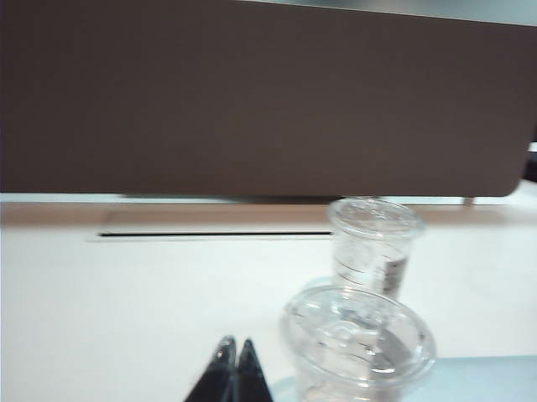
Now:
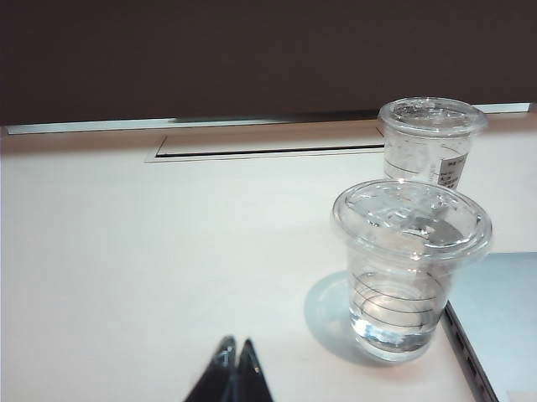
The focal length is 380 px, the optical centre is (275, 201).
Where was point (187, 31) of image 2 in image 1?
[143, 113]
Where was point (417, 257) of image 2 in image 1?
[363, 383]
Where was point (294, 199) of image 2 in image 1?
[241, 289]
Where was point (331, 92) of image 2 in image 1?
[281, 178]
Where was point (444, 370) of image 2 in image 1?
out of view
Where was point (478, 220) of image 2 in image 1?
[423, 337]
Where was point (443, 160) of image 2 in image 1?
[387, 261]
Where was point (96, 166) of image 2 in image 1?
[28, 243]
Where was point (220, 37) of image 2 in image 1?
[176, 120]
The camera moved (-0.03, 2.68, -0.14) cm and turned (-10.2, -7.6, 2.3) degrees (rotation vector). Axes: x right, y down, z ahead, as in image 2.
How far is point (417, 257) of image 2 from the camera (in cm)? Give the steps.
In image 1: (363, 383)
Lens distortion: small
Without the rotation = (363, 383) rotated by (10.2, 7.6, -2.3) degrees = (416, 307)
Parallax in y = 307 − 257 = 50 px
Pixels from centre = 307 − 201 = 106 px
Depth = (focal length × move down − pixels from centre × move ahead) ÷ parallax = (380 × 2.68 − 106 × (-0.14)) ÷ 50 = (1018.4 − (-14.84)) ÷ 50 = 1033.24 ÷ 50 = 20.7 cm
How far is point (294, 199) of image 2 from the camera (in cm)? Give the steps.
In image 1: (241, 289)
Lens distortion: small
Without the rotation = (241, 289) rotated by (10.2, 7.6, -2.3) degrees = (294, 220)
Parallax in y = 220 − 199 = 21 px
Pixels from centre = 220 − 201 = 19 px
Depth = (focal length × move down − pixels from centre × move ahead) ÷ parallax = (380 × 2.68 − 19 × (-0.14)) ÷ 21 = (1018.4 − (-2.66)) ÷ 21 = 1021.06 ÷ 21 = 48.6 cm
